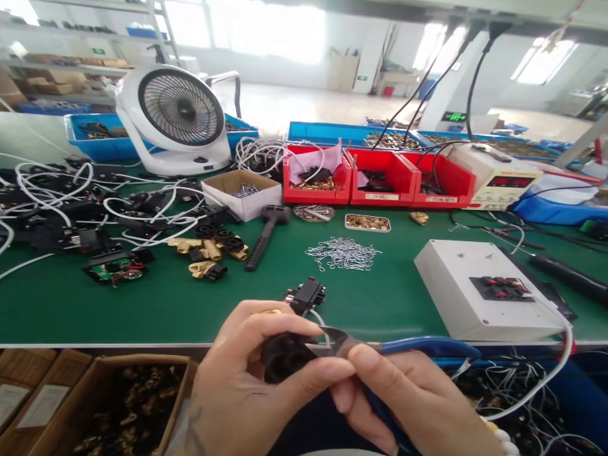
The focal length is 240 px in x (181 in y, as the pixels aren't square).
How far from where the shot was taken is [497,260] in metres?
0.37

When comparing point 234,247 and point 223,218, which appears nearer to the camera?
point 234,247

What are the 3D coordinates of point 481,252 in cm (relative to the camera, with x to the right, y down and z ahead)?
(29.6, 5.5, 39.0)

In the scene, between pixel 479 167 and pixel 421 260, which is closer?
pixel 421 260

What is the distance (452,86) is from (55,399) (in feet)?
16.64

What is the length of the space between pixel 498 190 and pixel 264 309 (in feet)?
2.35

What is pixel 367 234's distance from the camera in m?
0.54

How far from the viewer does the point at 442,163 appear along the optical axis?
72.7 centimetres

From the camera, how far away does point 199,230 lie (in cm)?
44.7

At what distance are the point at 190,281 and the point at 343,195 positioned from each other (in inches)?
16.33

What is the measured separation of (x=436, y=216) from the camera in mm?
635

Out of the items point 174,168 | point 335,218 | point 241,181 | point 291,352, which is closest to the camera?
point 291,352

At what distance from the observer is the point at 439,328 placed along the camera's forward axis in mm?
330

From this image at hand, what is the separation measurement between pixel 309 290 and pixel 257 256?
0.14 meters

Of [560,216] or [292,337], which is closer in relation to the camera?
[292,337]

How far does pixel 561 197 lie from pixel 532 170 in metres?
0.13

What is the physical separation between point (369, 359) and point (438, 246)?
1.145ft

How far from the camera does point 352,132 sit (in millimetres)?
1150

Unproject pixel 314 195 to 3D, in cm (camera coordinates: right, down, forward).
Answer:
(2.5, -10.2, 60.2)

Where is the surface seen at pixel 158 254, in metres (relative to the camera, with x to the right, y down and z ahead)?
(-0.246, 0.063, 0.413)

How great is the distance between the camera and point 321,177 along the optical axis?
67.5cm

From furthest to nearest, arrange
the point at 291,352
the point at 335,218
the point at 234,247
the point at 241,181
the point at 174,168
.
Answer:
the point at 174,168 → the point at 241,181 → the point at 335,218 → the point at 234,247 → the point at 291,352

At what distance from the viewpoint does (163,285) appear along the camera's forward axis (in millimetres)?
396
